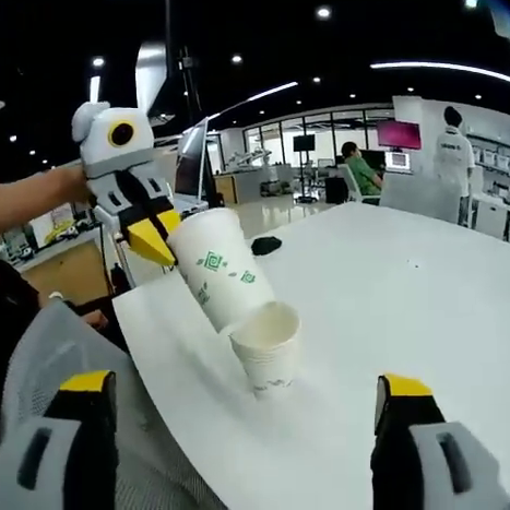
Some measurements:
Prompt: Estimate the paper cup at column 225, row 280's real width, not how big it looks in the image. Answer in meters.
Response: 0.056 m

Prompt: Before I go further, how long is the paper cup at column 225, row 280? Answer in meters.
Response: 0.085 m

Prompt: If you measured from the camera, would the paper cup at column 225, row 280 or the black mouse be closer?
Response: The paper cup

